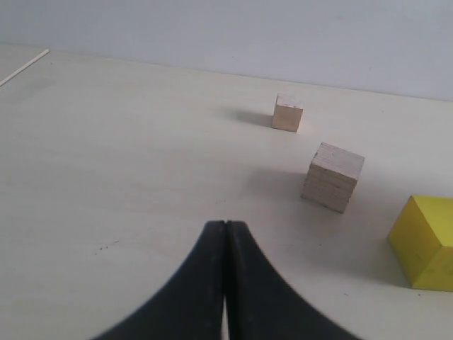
[request] In the camera's view, should the gripper head left or right to get from the large cube at (420,236) to the grainy cube at (288,110)?
[reply] Left
[request] Does hugging the right side of the frame give more or less clearance from the large cube at (420,236) than hugging the left side?
[reply] Less
[request] Suppose someone nudged the grainy cube at (288,110) closer to the gripper. In the camera's view, would it shift left or right?
[reply] Left
[request] If each object's y is its pixel distance from the top edge of the image, which is farther from zero, the grainy cube at (288,110) or the large cube at (420,236)?
[reply] The large cube
